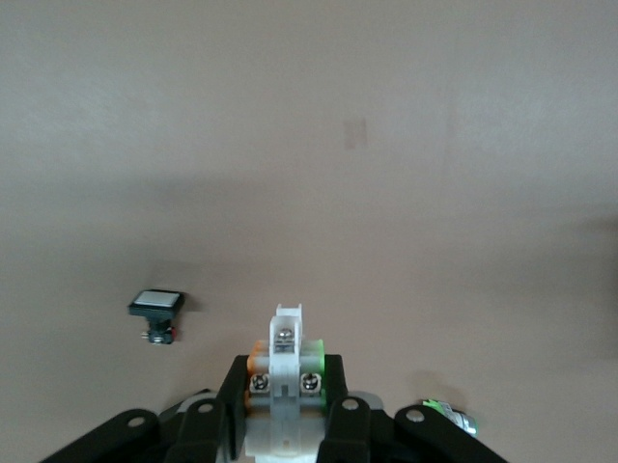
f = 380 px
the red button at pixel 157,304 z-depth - 0.400 m.
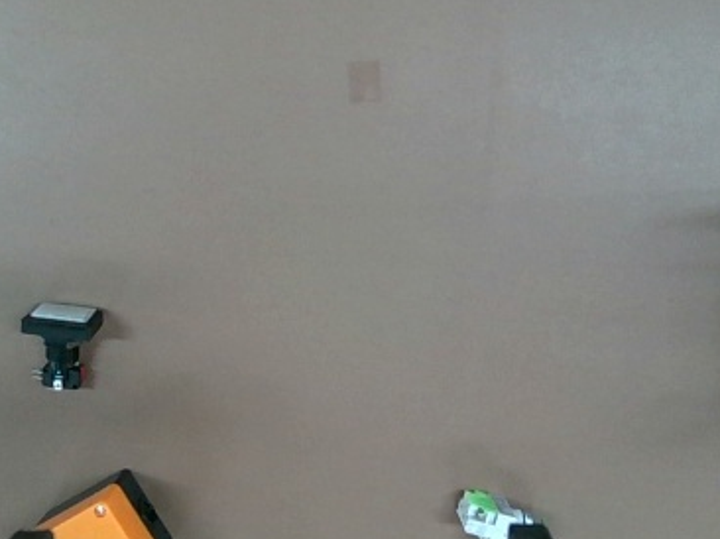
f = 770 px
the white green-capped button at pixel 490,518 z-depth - 0.560 m.
